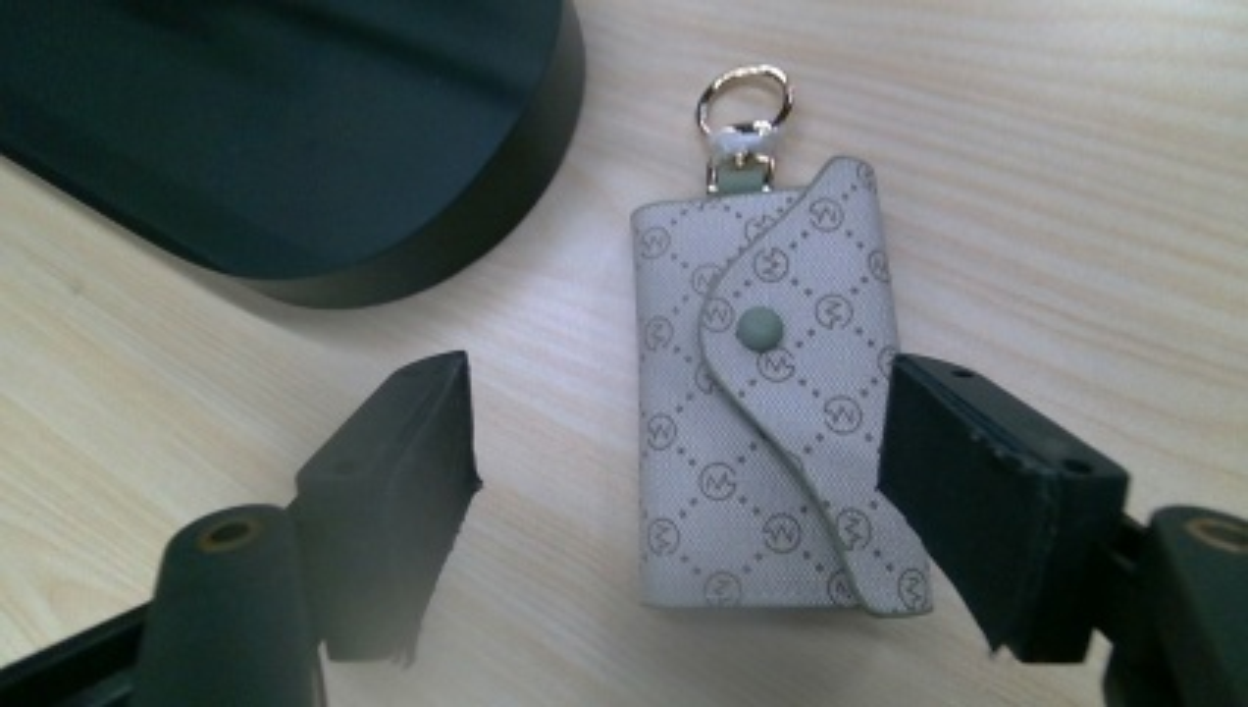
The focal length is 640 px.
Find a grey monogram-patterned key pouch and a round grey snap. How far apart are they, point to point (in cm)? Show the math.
Grey monogram-patterned key pouch: at (772, 531), depth ~ 14.1 cm
Round grey snap: at (760, 325), depth ~ 14.3 cm
Difference in the image plane ~ 4.6 cm
Depth difference = 14.3 - 14.1 = 0.2 cm
Straight-line distance = sqrt(difference in the image plane**2 + depth difference**2) = sqrt(4.6**2 + 0.2**2) = 4.6 cm
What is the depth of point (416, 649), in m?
0.17
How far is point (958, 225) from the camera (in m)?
0.17
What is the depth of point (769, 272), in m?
0.15
